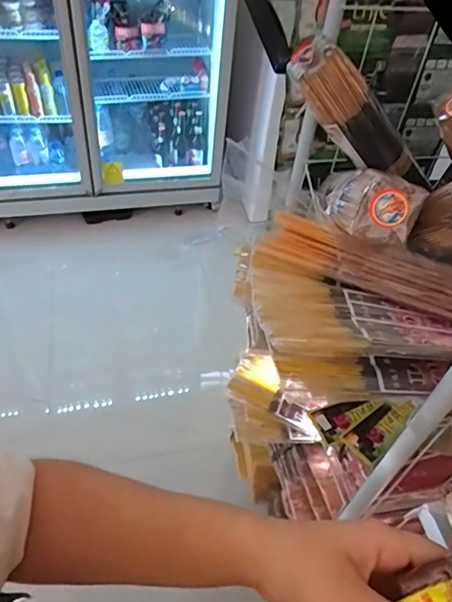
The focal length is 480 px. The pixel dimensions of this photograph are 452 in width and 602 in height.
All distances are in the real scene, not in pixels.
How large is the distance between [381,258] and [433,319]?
90 mm

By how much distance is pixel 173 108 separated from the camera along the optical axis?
6.737ft

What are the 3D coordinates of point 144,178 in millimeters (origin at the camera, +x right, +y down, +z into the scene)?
(-346, -520, 2034)

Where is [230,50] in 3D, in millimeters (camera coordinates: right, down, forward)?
(16, -933, 1789)

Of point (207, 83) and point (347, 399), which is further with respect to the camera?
point (207, 83)

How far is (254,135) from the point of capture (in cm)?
208.8

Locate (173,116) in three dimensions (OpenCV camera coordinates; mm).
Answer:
(-223, -790, 2058)

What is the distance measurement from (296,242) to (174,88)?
1632mm

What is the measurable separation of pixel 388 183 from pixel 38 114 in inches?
68.33

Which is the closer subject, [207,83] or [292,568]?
[292,568]

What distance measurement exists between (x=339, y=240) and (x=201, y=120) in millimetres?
1643

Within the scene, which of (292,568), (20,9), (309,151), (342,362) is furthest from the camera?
(20,9)

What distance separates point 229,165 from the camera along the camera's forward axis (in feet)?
6.93

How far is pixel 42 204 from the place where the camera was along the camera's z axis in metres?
2.02

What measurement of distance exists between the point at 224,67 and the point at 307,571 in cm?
187.6

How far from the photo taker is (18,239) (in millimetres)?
2168

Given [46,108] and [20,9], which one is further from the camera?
[46,108]

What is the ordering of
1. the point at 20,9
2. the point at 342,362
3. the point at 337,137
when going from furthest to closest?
the point at 20,9 → the point at 337,137 → the point at 342,362

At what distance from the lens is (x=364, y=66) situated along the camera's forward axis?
0.67 meters

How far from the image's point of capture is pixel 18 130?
1.91m

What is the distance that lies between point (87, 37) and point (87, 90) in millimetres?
178

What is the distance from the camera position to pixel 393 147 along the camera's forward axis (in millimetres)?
683

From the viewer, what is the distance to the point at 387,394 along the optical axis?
0.47m
